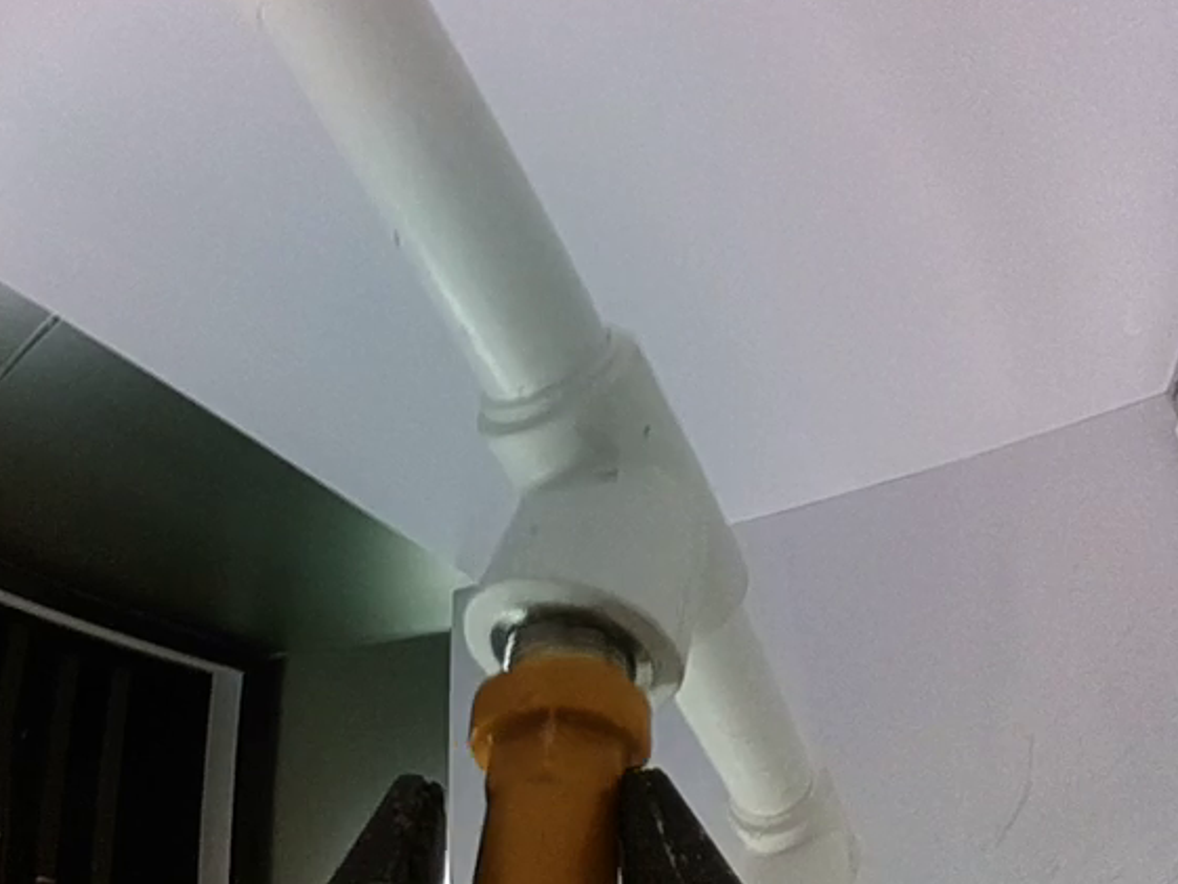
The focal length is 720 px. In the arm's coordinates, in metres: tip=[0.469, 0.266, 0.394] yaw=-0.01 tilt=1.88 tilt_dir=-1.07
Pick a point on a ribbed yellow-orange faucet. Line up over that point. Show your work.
Ribbed yellow-orange faucet: at (563, 721)
Where the gripper would land: (611, 800)
Error right in the image ≈ -0.006 m
Error up in the image ≈ -0.011 m (as if seen from straight overhead; perspective puts the point's pixel above the landing spot)
Image right, in the arm's axes = (cos(yaw), sin(yaw)) = (cos(-0.01), sin(-0.01)) = (1.000, -0.010)
Image up, in the arm's axes = (-sin(yaw), cos(yaw)) = (0.010, 1.000)
Move = error right · image right + error up · image up = -0.006 · (1.000, -0.010) + (-0.011) · (0.010, 1.000) = (-0.006, -0.011) m
Target = tip + move = (0.469, 0.266) + (-0.006, -0.011) = (0.463, 0.255) m
Length of the move = √((-0.006)² + (-0.011)²) = 0.013 m
Lined up before moving (within 0.02 m)? 0.013 < 0.02, so yes
